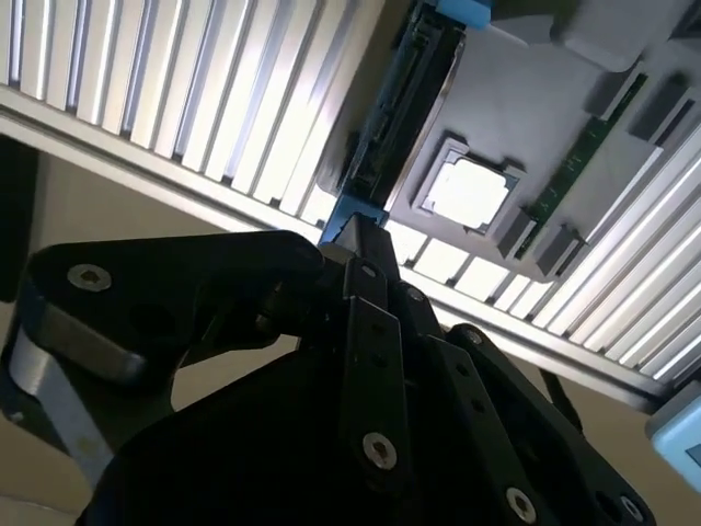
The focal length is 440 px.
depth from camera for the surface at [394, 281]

13 cm.

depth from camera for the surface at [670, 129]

29 cm.

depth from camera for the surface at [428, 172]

31 cm.

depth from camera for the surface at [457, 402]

8 cm.

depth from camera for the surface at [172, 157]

34 cm.

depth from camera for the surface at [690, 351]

38 cm.

